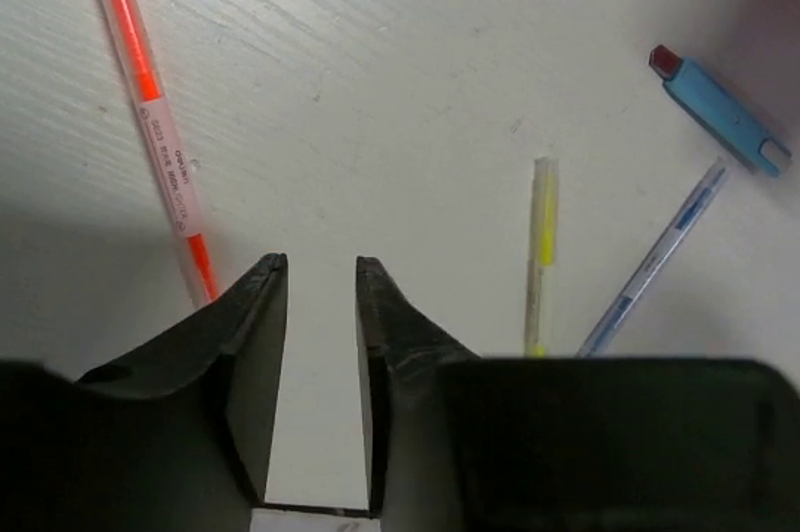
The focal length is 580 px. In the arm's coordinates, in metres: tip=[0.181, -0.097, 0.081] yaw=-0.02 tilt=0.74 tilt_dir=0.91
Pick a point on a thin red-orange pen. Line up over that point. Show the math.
Thin red-orange pen: pixel (172, 169)
Spot straight below the gripper: (232, 195)
Offset right in the image ≈ -0.021 m
Offset up in the image ≈ 0.014 m
Image right, in the arm's axes = (cos(yaw), sin(yaw)) = (cos(-0.02), sin(-0.02)) = (1.000, -0.020)
Image up, in the arm's axes = (-sin(yaw), cos(yaw)) = (0.020, 1.000)
Move = offset right · image right + offset up · image up = -0.021 · (1.000, -0.020) + 0.014 · (0.020, 1.000) = (-0.021, 0.014) m
Goal = tip + move = (0.181, -0.097) + (-0.021, 0.014) = (0.160, -0.083) m
Distance to move = √((-0.021)² + 0.014²) = 0.025 m
Lined up before moving (within 0.02 m)? 0.025 ≥ 0.02, so no
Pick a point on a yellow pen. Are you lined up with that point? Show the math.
Yellow pen: pixel (544, 213)
Spot straight below the gripper: (232, 195)
Offset right in the image ≈ 0.153 m
Offset up in the image ≈ -0.030 m
Image right, in the arm's axes = (cos(yaw), sin(yaw)) = (cos(-0.02), sin(-0.02)) = (1.000, -0.020)
Image up, in the arm's axes = (-sin(yaw), cos(yaw)) = (0.020, 1.000)
Move = offset right · image right + offset up · image up = 0.153 · (1.000, -0.020) + (-0.030) · (0.020, 1.000) = (0.152, -0.033) m
Goal = tip + move = (0.181, -0.097) + (0.152, -0.033) = (0.333, -0.130) m
Distance to move = √(0.152² + (-0.033)²) = 0.156 m
Lined up (within 0.02 m)? 0.156 ≥ 0.02, so no
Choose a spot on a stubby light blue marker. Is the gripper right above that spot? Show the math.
Stubby light blue marker: pixel (695, 90)
Spot straight below the gripper: (232, 195)
Offset right in the image ≈ 0.243 m
Offset up in the image ≈ 0.025 m
Image right, in the arm's axes = (cos(yaw), sin(yaw)) = (cos(-0.02), sin(-0.02)) = (1.000, -0.020)
Image up, in the arm's axes = (-sin(yaw), cos(yaw)) = (0.020, 1.000)
Move = offset right · image right + offset up · image up = 0.243 · (1.000, -0.020) + 0.025 · (0.020, 1.000) = (0.243, 0.020) m
Goal = tip + move = (0.181, -0.097) + (0.243, 0.020) = (0.424, -0.077) m
Distance to move = √(0.243² + 0.020²) = 0.244 m
Lined up (within 0.02 m)? 0.244 ≥ 0.02, so no
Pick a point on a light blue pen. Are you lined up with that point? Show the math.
Light blue pen: pixel (701, 194)
Spot straight below the gripper: (232, 195)
Offset right in the image ≈ 0.274 m
Offset up in the image ≈ -0.038 m
Image right, in the arm's axes = (cos(yaw), sin(yaw)) = (cos(-0.02), sin(-0.02)) = (1.000, -0.020)
Image up, in the arm's axes = (-sin(yaw), cos(yaw)) = (0.020, 1.000)
Move = offset right · image right + offset up · image up = 0.274 · (1.000, -0.020) + (-0.038) · (0.020, 1.000) = (0.273, -0.043) m
Goal = tip + move = (0.181, -0.097) + (0.273, -0.043) = (0.454, -0.140) m
Distance to move = √(0.273² + (-0.043)²) = 0.276 m
Lined up (within 0.02 m)? 0.276 ≥ 0.02, so no
